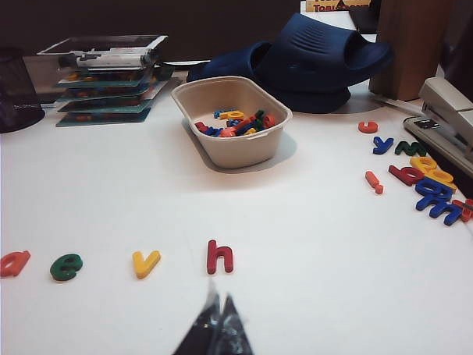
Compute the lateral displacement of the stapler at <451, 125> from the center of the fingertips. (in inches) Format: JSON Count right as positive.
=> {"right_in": 8.4}
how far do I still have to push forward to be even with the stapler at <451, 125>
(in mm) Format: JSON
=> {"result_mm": 292}
